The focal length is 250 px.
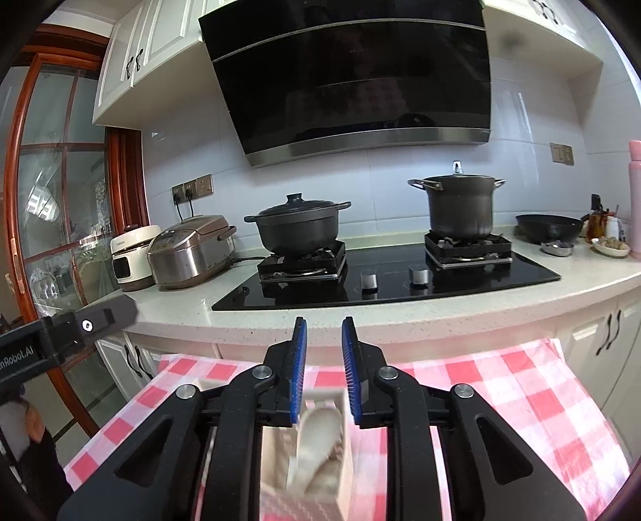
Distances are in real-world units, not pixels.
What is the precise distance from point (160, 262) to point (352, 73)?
85.8 cm

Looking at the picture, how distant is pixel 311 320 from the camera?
420 mm

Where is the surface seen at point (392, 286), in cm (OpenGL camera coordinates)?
(14.7, -4.5, -50.2)

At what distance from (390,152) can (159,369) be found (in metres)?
1.009

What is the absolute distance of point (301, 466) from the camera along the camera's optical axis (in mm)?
162

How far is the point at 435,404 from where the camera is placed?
6.8cm

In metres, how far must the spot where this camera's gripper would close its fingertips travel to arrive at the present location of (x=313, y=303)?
0.347

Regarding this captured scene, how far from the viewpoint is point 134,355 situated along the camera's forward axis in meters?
0.584

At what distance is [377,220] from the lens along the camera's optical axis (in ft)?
3.031

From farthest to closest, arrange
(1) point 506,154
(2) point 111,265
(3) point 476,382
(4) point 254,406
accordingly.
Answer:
(2) point 111,265
(1) point 506,154
(3) point 476,382
(4) point 254,406

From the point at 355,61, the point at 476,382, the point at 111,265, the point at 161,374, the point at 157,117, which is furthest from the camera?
the point at 111,265

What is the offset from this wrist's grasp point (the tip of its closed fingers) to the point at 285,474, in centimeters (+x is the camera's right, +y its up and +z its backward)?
(-4.1, -19.0, -6.5)

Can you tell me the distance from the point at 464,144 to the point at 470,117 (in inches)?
6.20

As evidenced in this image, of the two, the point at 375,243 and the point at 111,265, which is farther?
the point at 111,265

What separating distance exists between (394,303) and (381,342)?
0.085m

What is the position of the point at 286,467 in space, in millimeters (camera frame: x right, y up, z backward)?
(-38, -217, -198)

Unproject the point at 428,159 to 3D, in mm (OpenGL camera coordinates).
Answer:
(403, 402, -821)

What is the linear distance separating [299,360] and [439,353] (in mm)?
382

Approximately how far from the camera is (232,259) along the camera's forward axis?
36.63 inches

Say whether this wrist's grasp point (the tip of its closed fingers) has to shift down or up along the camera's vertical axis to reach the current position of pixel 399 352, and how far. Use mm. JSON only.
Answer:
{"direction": "down", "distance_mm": 115}

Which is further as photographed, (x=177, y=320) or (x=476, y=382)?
(x=177, y=320)

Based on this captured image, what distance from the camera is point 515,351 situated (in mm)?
336

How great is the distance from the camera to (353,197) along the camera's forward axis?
0.916 metres

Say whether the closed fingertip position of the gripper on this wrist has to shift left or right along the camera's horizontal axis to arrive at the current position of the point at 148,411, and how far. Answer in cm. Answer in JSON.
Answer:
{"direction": "left", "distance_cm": 32.1}

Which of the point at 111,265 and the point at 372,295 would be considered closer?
the point at 372,295

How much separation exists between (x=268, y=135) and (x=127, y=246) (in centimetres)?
69.1

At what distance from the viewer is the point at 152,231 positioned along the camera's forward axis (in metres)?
0.866
